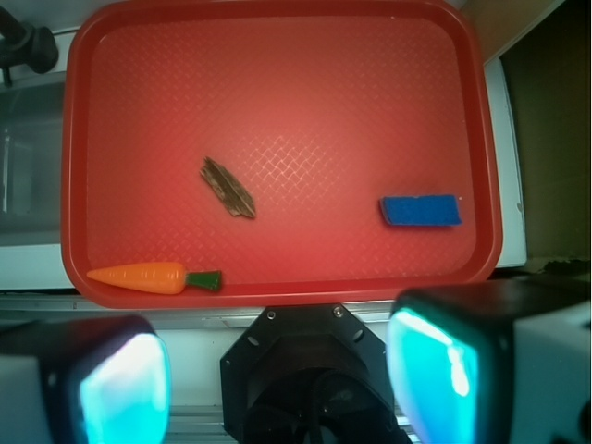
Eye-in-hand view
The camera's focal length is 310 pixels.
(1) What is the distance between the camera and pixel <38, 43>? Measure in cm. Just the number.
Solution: 27.1
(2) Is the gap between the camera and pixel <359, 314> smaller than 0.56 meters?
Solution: Yes.
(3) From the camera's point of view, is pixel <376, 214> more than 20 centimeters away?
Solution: Yes.
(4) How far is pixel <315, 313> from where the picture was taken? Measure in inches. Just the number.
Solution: 10.3
